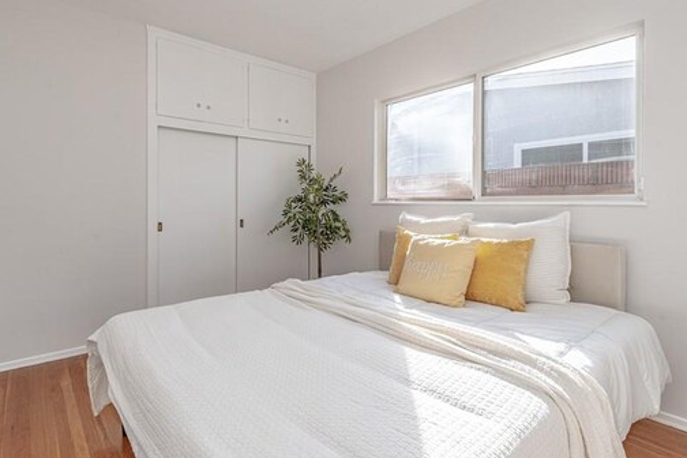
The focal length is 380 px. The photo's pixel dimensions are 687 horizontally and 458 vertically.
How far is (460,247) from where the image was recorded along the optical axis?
2.17 metres

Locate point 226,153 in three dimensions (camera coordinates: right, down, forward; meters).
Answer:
(-1.12, -0.73, 3.49)

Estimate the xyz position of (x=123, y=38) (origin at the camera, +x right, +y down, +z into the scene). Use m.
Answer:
(-1.73, -1.50, 2.75)

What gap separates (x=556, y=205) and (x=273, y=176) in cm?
250

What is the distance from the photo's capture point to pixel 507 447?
0.92 m

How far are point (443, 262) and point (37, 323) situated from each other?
9.04ft

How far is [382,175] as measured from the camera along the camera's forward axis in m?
3.60

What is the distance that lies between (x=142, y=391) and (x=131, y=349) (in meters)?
0.29

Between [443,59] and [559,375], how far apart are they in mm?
2490

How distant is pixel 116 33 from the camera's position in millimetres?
2714

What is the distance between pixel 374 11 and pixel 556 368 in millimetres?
2626

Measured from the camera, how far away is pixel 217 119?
3.34 m

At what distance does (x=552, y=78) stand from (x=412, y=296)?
1.69 metres

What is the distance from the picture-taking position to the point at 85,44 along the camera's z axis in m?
2.58

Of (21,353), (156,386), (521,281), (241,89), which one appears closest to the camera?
(156,386)

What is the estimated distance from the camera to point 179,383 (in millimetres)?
1119

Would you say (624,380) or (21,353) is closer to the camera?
(624,380)

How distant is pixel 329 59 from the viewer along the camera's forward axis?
369 cm

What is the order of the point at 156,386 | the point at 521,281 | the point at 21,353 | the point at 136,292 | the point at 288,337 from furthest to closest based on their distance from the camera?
the point at 136,292
the point at 21,353
the point at 521,281
the point at 288,337
the point at 156,386

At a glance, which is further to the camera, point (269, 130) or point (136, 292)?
point (269, 130)

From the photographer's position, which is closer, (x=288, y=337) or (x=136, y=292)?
(x=288, y=337)

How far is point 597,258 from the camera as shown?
2207mm

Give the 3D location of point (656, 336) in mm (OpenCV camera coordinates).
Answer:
(1513, 516, 2037)
